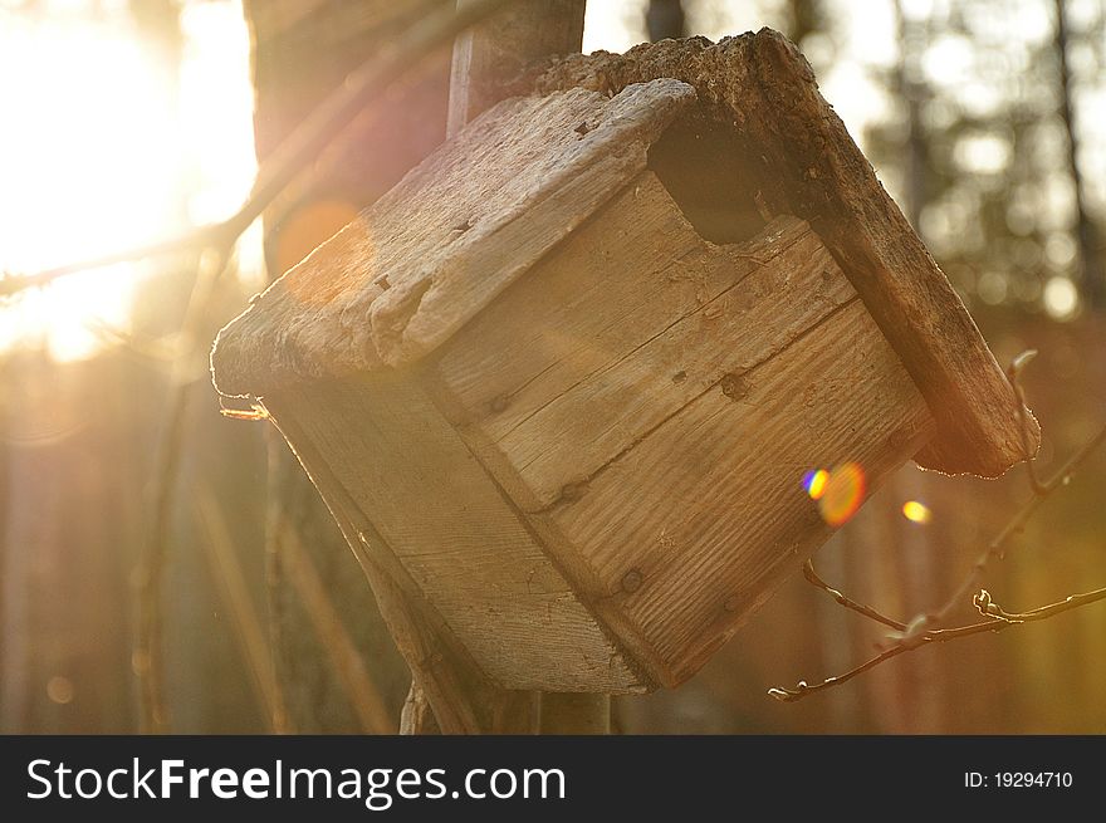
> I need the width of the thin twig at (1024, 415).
about 0.004 metres
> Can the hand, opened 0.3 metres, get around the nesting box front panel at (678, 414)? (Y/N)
Y
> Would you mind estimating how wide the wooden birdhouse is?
about 0.235 metres
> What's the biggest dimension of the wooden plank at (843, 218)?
about 0.216 metres
